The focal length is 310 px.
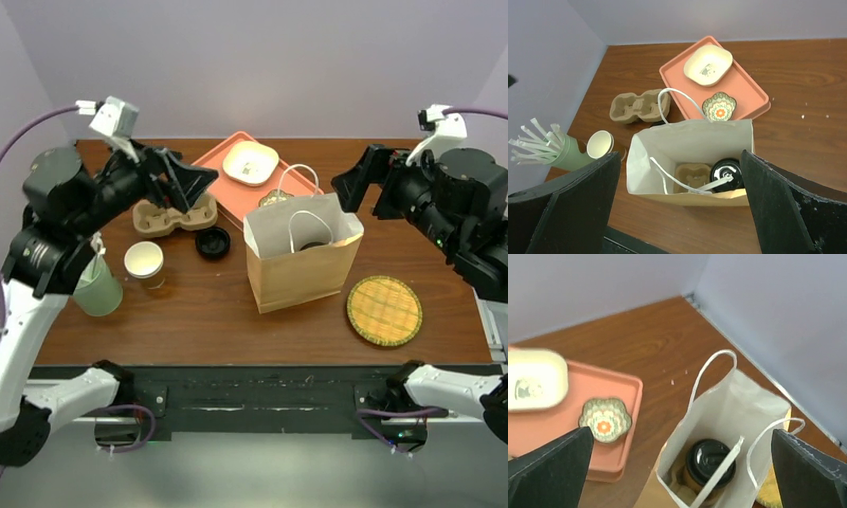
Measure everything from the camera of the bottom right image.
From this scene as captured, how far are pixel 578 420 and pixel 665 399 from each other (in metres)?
0.221

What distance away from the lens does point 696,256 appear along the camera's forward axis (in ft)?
3.060

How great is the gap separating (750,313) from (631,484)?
61.4cm

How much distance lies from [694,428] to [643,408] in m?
0.225

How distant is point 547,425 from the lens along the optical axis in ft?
1.952

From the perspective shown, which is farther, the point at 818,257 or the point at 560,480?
the point at 818,257

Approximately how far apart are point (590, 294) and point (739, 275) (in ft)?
1.421

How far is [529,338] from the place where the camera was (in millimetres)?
734

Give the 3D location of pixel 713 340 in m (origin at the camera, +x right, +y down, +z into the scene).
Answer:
(0.108, -0.120, 0.920)

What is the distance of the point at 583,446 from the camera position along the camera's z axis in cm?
13.9

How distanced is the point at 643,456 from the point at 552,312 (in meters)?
0.395

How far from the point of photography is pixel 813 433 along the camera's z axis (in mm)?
806

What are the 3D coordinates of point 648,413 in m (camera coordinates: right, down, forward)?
(-0.064, 0.073, 0.696)

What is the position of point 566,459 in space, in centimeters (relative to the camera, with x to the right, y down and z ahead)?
(-4.2, 3.0, 12.1)

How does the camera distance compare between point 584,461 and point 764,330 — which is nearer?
point 584,461

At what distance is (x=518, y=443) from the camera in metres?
0.560

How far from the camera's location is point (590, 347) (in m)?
0.766

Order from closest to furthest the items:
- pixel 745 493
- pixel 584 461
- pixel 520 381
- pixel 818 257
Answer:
pixel 584 461, pixel 745 493, pixel 520 381, pixel 818 257

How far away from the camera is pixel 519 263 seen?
1.960ft

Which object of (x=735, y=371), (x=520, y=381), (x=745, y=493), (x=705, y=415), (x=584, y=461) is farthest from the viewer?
(x=520, y=381)

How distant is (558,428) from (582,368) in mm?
148

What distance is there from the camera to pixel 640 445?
2.101 feet

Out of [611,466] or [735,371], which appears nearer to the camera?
[735,371]
